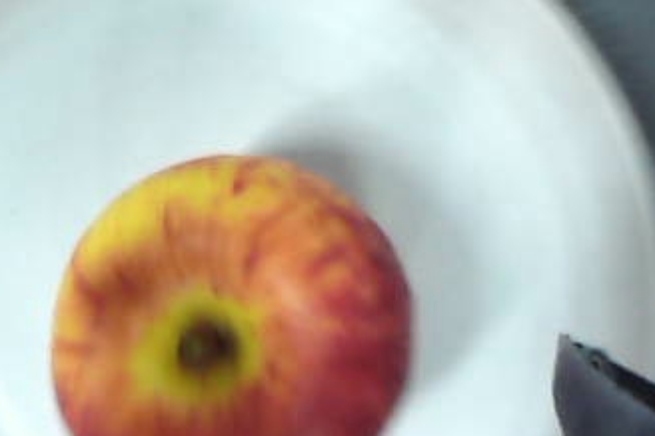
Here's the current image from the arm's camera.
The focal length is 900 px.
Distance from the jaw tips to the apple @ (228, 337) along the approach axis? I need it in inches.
Around 0.7 inches to go.
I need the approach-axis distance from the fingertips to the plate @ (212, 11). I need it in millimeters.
107 millimeters from the fingertips.
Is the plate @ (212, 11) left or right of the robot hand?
Pretty sure it's left.
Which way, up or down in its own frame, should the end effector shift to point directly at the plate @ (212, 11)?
Move up.
